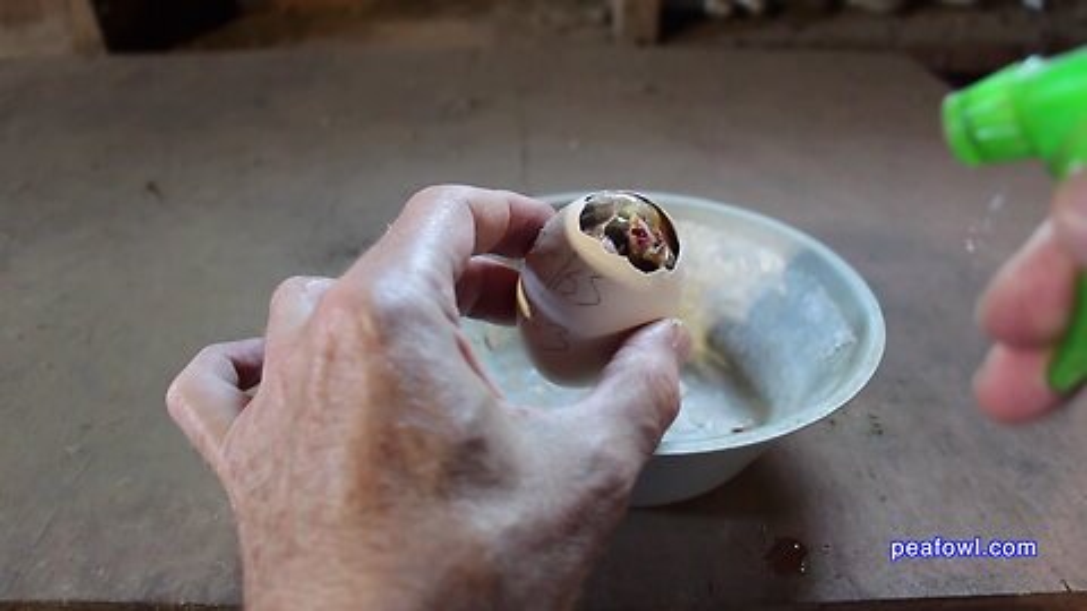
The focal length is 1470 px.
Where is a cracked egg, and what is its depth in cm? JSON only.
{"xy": [596, 281], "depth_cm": 48.9}
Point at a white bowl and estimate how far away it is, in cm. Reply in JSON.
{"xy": [741, 342], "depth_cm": 59.6}
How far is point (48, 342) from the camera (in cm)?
63.2
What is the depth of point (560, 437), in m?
0.433
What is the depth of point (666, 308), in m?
0.502
